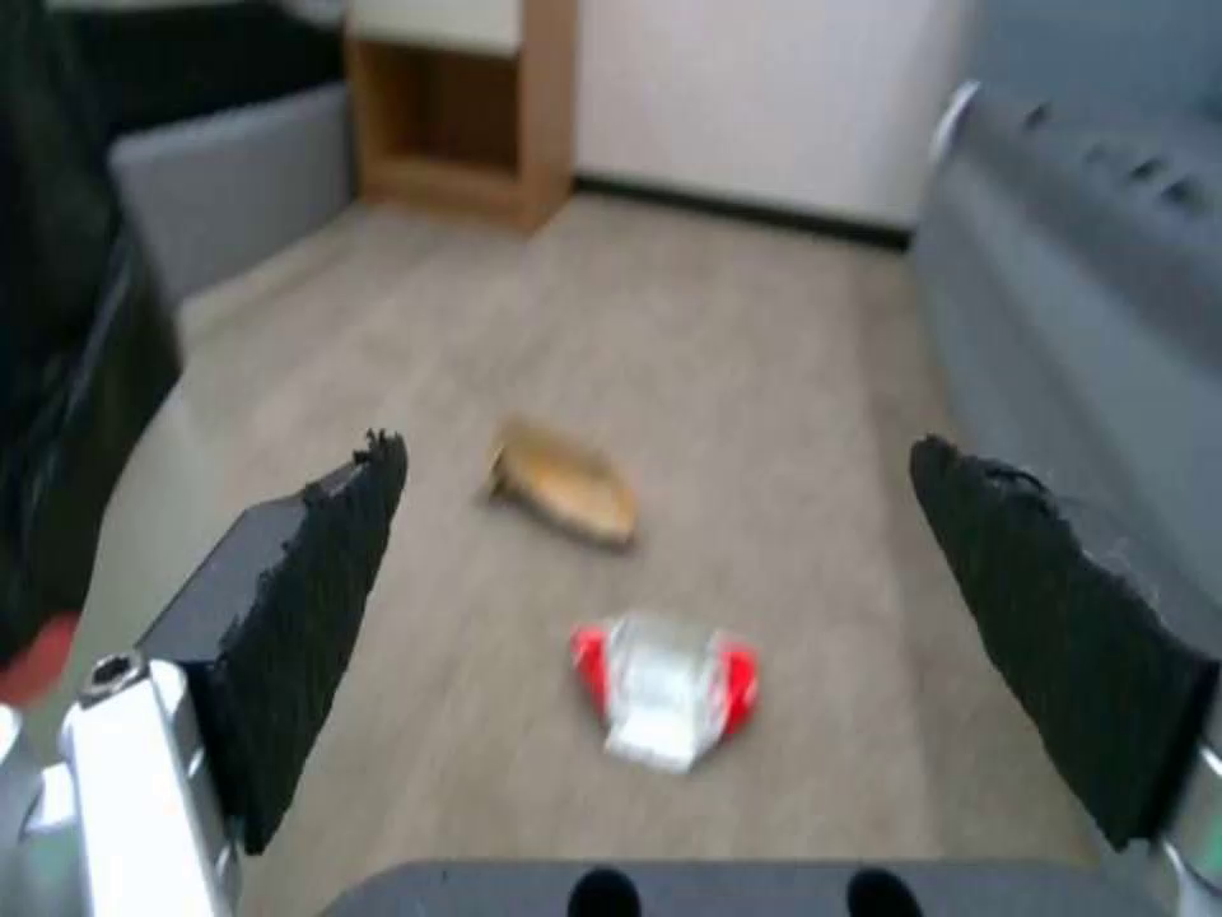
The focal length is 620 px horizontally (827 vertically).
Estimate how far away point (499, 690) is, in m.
0.521
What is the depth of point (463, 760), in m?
0.475
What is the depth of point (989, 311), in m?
0.756
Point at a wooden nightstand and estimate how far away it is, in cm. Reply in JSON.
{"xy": [460, 80], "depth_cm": 151.2}
